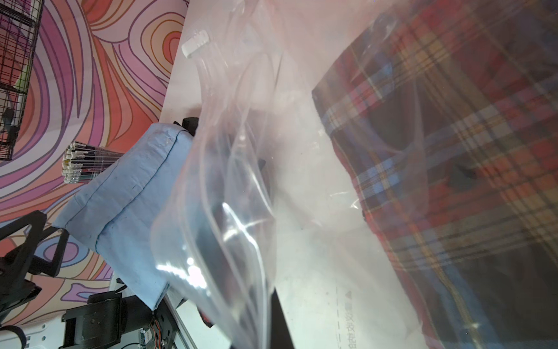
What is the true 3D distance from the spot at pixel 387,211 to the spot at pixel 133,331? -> 23.9 inches.
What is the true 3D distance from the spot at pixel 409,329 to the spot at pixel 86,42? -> 31.3 inches.
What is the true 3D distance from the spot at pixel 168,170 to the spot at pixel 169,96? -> 13.2 inches.
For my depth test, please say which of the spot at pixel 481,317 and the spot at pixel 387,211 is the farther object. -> The spot at pixel 387,211.
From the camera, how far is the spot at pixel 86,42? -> 19.7 inches.
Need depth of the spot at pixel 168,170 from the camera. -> 13.7 inches.
